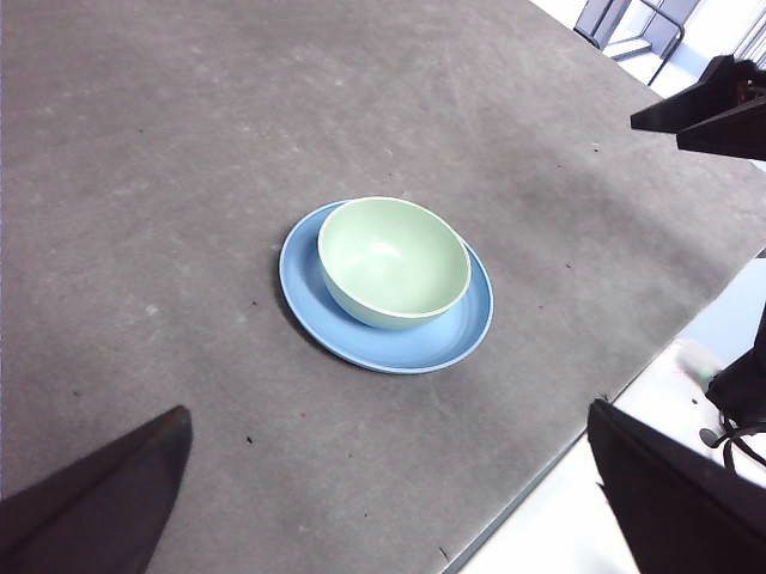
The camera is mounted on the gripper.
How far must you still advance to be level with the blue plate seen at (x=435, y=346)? ~31.9cm
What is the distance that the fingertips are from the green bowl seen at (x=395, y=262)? ~39.9cm
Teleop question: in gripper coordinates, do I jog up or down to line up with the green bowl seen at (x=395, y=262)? down
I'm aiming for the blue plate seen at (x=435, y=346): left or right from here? right
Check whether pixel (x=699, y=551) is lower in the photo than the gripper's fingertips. yes
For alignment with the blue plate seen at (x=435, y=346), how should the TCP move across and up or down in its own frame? right 3.6cm and down 14.2cm
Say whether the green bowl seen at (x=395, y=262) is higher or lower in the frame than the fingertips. higher
